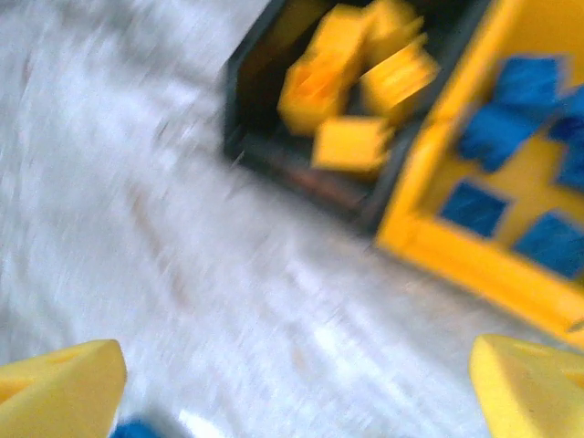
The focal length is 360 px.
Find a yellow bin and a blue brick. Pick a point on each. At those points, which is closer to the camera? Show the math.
Yellow bin: pixel (536, 305), depth ≈ 17.6 cm
Blue brick: pixel (473, 209), depth ≈ 20.7 cm
Comparison: 17.6 < 20.7
Answer: yellow bin
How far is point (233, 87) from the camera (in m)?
0.212
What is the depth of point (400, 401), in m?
0.210
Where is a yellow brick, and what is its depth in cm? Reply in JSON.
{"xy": [349, 143], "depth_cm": 22.6}
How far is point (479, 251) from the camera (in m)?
0.180
